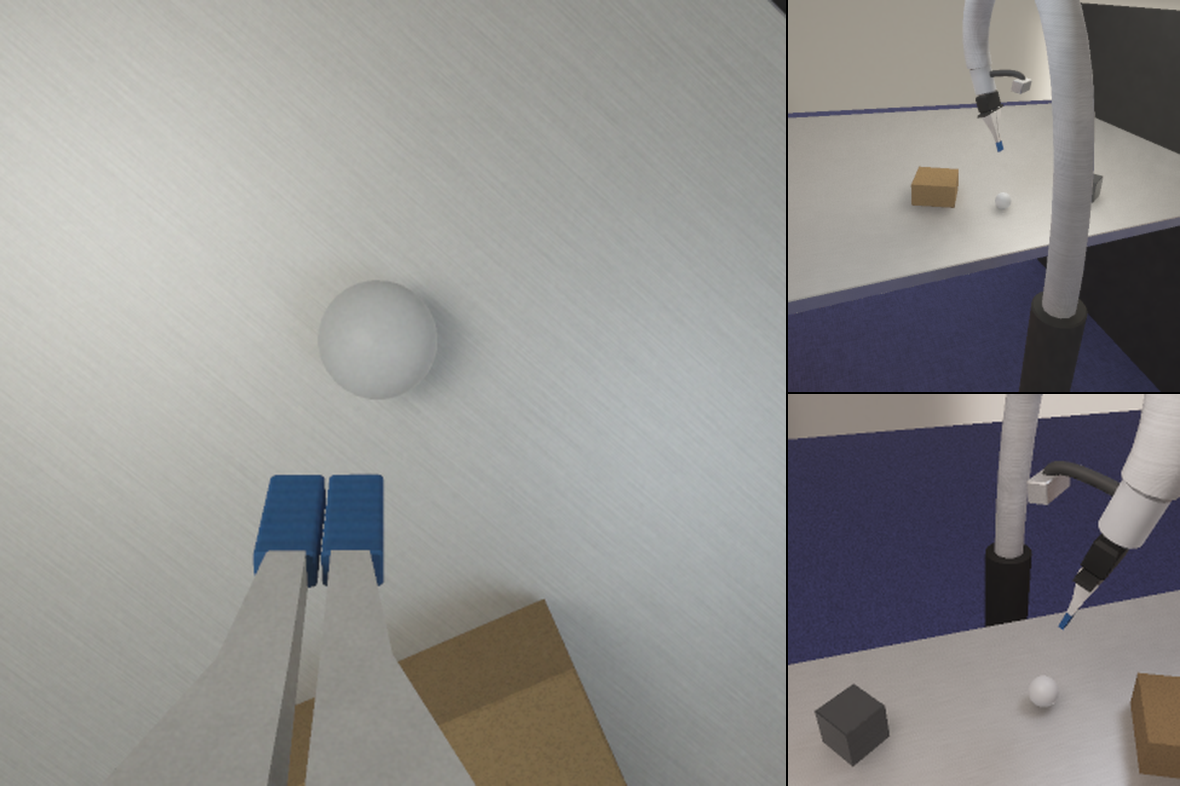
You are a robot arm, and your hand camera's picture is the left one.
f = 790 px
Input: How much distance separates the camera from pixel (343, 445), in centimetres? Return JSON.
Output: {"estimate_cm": 29.0}
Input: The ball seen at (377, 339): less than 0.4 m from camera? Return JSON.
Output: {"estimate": true}
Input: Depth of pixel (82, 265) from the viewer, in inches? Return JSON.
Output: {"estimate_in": 11.1}
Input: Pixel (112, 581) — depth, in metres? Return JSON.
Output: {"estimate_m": 0.299}
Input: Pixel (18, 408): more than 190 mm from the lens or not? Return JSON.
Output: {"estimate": true}
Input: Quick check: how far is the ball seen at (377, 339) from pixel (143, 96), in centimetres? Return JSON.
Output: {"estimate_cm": 12.1}
